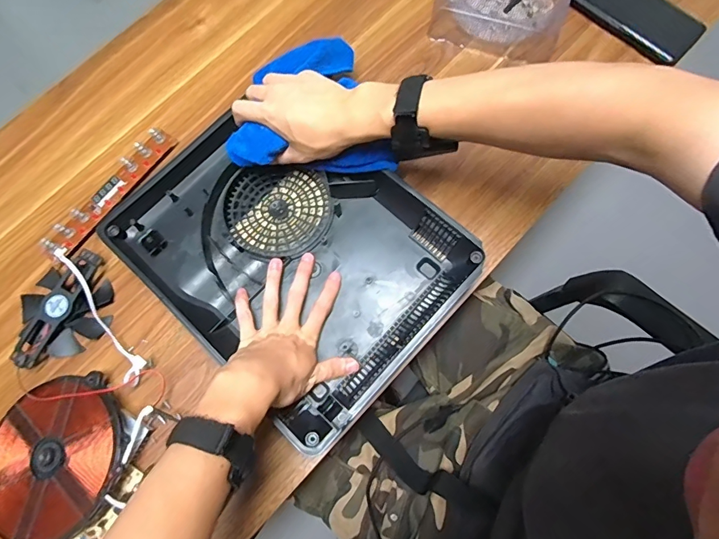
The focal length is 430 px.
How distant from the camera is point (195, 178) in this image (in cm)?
50.2

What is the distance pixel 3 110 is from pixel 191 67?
1815mm

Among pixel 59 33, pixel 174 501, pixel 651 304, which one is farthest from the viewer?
pixel 59 33

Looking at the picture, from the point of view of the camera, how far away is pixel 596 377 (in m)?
0.61

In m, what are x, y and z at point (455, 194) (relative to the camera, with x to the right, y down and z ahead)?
(0.116, -0.091, 0.520)

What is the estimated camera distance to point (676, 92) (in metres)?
0.29

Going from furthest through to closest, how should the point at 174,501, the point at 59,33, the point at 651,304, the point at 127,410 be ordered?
the point at 59,33
the point at 651,304
the point at 127,410
the point at 174,501

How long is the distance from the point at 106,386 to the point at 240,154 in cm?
29.3

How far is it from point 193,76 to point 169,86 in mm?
35

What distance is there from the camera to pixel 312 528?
607 millimetres

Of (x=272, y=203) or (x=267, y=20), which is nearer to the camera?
(x=272, y=203)

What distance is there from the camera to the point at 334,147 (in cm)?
43.5

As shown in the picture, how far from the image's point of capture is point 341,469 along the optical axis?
0.61 m

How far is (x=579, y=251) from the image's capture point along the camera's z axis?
61.1 centimetres

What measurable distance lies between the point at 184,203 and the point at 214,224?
1.72 inches

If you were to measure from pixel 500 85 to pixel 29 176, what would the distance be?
0.59m

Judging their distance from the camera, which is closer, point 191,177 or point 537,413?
point 191,177

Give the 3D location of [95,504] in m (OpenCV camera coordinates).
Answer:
(-0.253, 0.225, 0.413)

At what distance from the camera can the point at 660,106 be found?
295 mm

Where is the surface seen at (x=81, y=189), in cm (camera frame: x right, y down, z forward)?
(-35.4, -10.2, 54.8)

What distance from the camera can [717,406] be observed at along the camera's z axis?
233 millimetres

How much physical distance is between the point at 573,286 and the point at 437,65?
1.244 feet

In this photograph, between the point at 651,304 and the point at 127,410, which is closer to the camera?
the point at 127,410
